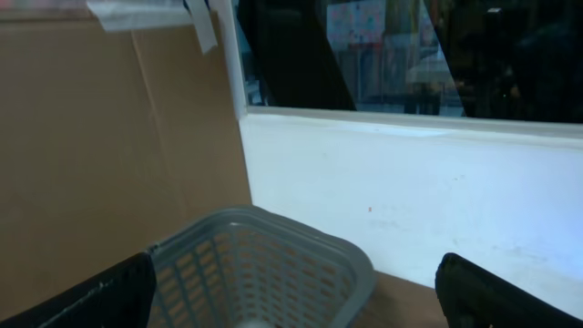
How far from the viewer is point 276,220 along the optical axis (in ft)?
1.558

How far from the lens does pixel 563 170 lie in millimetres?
461

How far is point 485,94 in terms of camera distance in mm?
503

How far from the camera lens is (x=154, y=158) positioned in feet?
1.836

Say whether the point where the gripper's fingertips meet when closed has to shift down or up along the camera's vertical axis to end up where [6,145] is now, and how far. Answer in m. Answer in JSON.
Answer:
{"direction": "up", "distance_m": 0.059}

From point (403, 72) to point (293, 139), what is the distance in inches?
11.03

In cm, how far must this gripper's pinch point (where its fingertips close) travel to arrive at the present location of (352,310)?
25.2

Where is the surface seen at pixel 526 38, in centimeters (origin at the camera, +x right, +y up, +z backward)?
(35.8, 19.3, -44.9)

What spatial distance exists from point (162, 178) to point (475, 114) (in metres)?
0.596

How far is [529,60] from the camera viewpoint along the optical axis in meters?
0.457

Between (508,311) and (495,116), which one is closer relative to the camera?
(508,311)

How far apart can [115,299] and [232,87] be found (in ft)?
2.202

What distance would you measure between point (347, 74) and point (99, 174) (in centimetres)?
49.1

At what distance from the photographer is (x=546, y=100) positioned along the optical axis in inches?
18.31

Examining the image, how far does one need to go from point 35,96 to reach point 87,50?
98 millimetres

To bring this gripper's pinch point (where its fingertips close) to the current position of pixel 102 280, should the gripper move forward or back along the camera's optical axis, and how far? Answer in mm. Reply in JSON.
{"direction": "back", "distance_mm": 22}

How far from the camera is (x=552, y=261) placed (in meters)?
0.515

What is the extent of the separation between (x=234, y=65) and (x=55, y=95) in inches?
14.48

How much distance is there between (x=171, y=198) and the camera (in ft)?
1.995

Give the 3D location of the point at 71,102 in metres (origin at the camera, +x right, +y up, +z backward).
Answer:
(-0.327, 0.091, -0.431)

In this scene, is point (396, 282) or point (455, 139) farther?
point (396, 282)

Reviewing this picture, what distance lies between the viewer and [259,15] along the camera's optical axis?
25.78 inches

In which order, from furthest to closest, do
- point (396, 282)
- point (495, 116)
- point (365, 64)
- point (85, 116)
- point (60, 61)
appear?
point (396, 282) > point (365, 64) > point (495, 116) > point (85, 116) > point (60, 61)

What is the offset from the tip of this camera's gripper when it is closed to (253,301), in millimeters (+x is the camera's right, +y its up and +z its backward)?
(-74, -225, -464)

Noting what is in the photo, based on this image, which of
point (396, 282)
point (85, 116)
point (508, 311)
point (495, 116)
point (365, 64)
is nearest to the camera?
point (508, 311)

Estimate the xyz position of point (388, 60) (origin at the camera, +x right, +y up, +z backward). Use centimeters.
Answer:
(18.0, 19.7, -55.9)
